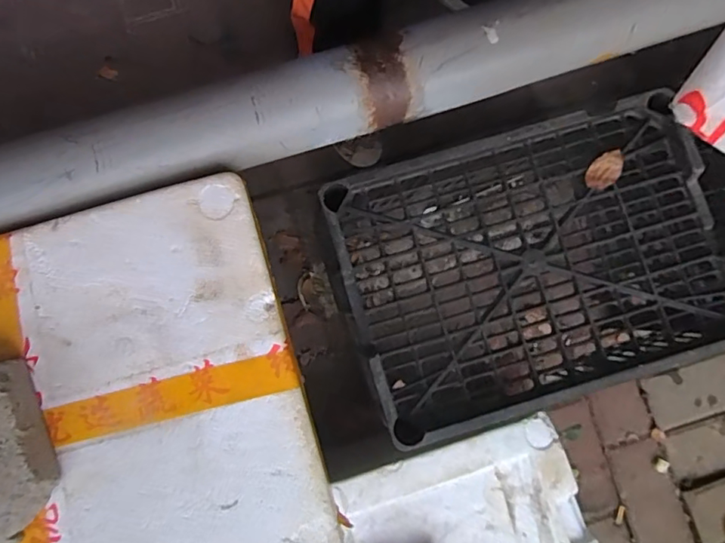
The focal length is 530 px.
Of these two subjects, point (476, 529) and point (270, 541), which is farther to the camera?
point (476, 529)

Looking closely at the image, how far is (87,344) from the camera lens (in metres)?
0.569

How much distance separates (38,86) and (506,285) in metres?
0.929

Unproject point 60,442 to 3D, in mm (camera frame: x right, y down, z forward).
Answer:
(-331, 187, 566)

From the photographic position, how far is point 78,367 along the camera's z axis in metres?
0.569

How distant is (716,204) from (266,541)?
708mm

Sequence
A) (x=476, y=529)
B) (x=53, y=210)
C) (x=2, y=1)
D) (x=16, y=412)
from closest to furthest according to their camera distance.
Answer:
(x=16, y=412), (x=53, y=210), (x=476, y=529), (x=2, y=1)

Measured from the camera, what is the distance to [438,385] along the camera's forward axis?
2.258ft

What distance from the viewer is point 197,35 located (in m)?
0.975

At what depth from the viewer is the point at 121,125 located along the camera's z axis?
58.2 centimetres

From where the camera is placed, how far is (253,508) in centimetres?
57.0

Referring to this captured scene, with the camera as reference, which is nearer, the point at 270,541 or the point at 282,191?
the point at 270,541

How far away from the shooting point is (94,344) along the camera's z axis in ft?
1.867

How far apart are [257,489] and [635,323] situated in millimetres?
522

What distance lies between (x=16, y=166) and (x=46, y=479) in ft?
1.123

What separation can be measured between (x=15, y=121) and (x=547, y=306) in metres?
0.981

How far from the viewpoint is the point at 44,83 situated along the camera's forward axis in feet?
3.131

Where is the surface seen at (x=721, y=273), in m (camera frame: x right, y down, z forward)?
(0.462, -0.001, 0.743)

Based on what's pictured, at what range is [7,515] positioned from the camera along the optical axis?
0.510m

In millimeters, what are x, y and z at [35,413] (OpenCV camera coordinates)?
(-348, 151, 545)

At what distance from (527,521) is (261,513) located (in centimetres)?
40.3

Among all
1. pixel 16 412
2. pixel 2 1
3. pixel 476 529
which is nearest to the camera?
pixel 16 412

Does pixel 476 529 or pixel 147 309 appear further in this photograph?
pixel 476 529
